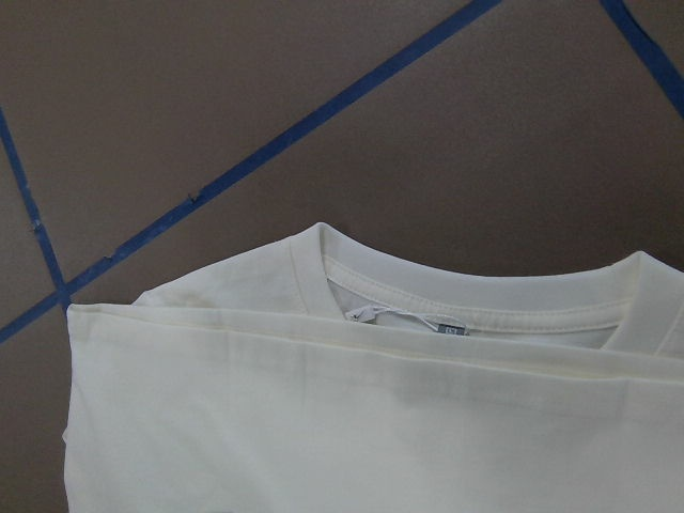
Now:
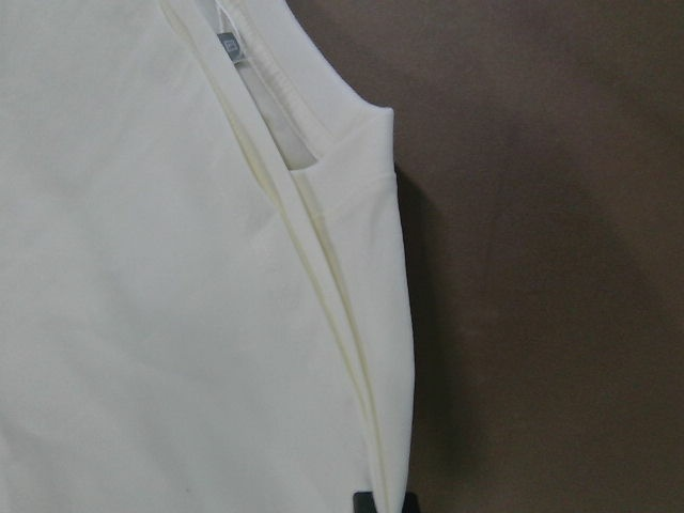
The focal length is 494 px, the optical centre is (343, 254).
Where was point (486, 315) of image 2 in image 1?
out of view
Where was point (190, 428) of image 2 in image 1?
out of view
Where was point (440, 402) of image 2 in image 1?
out of view
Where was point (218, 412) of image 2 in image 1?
out of view
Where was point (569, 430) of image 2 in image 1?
out of view
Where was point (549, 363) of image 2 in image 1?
out of view
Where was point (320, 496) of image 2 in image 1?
out of view
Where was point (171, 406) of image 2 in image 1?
out of view
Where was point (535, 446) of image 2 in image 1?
out of view
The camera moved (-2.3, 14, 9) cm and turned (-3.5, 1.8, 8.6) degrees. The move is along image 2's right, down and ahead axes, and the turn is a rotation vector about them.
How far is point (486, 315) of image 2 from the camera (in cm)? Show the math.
In image 1: out of view, so can't triangulate
Estimated depth ~ 19.0 cm
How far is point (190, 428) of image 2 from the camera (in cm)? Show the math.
In image 1: out of view, so can't triangulate
Estimated depth ~ 24.3 cm
